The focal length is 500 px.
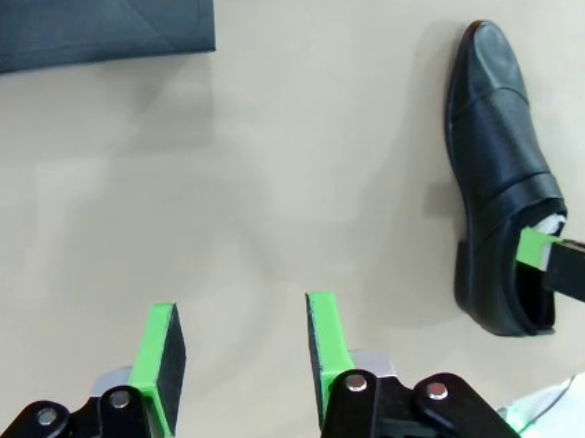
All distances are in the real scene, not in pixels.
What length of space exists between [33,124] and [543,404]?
2.648ft

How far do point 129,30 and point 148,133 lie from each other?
0.305 feet

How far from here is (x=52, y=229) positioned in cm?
34.9

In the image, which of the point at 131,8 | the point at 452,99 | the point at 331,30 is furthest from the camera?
the point at 452,99

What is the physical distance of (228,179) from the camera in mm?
381

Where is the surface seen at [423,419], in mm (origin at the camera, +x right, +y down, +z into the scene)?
(28, 42, 96)

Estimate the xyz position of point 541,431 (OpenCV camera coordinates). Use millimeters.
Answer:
(409, 345, 689)

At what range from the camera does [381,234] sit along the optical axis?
1.403ft

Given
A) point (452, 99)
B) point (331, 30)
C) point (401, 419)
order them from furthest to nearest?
point (452, 99)
point (331, 30)
point (401, 419)

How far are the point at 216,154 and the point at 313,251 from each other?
0.375 ft

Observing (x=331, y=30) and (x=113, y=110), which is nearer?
(x=113, y=110)

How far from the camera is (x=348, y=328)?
437 mm

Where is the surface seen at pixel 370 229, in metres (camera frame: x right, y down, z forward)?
(0.067, 0.010, 0.424)

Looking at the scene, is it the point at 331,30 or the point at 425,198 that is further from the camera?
the point at 425,198

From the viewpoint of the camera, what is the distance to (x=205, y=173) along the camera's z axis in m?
0.38

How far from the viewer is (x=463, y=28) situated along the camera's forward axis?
415mm

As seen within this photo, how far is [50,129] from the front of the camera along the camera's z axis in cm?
33.4

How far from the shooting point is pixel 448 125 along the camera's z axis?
41.7cm

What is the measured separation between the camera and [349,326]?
43.6 centimetres

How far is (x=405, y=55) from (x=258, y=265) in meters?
0.22

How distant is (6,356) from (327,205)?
29.7 centimetres

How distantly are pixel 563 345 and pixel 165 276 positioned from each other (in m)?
0.47

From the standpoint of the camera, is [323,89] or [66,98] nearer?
[66,98]
